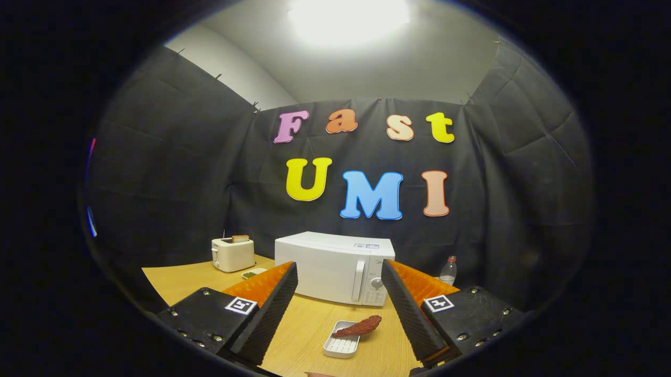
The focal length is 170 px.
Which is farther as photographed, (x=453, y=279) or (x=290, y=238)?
(x=290, y=238)

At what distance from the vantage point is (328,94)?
96.01 inches

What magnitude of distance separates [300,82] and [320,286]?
2.87 meters

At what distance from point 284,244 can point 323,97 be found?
2.80 metres

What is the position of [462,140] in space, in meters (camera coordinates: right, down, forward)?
(0.831, -0.378, 0.876)

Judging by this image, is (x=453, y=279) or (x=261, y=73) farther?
(x=261, y=73)

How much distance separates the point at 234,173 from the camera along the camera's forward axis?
117.0 centimetres

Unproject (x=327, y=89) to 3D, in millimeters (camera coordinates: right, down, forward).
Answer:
(-144, -1791, 2325)

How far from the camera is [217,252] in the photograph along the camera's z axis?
58.0 cm

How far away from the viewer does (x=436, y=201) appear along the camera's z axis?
834 mm

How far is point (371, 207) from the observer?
0.91 metres

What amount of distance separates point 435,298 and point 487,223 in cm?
101.3

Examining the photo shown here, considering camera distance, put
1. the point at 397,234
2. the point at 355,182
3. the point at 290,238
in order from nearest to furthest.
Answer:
1. the point at 290,238
2. the point at 397,234
3. the point at 355,182

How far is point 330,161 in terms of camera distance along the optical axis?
105.2cm

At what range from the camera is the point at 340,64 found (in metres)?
1.77

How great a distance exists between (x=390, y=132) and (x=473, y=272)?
112.3 centimetres

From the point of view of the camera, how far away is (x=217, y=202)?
1013mm

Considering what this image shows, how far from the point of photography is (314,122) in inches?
46.57

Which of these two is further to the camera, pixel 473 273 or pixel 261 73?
pixel 261 73

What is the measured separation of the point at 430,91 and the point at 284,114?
84.02 inches

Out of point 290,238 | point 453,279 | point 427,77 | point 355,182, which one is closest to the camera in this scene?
point 453,279

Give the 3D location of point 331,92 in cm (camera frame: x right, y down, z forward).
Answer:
(-7.8, -176.2, 239.3)

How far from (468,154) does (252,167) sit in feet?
4.86
